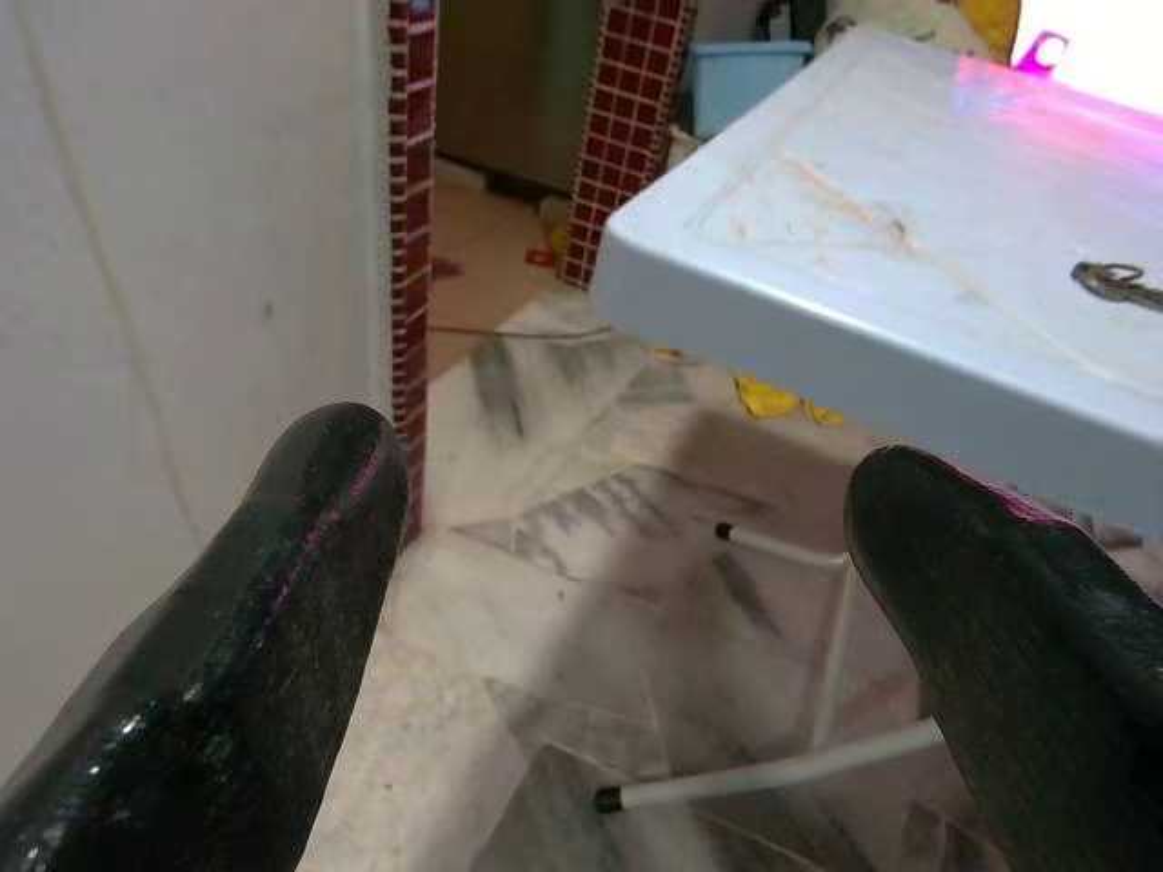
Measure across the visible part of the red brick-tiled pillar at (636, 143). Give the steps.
Real size ≈ 17.0 cm
Edge pixels: (584, 133), (666, 149)
Size in pixels = √((666 − 584)² + (149 − 133)²) = 84 px
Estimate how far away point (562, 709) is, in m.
0.89
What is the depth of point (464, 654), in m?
0.92
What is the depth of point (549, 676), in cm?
92.1
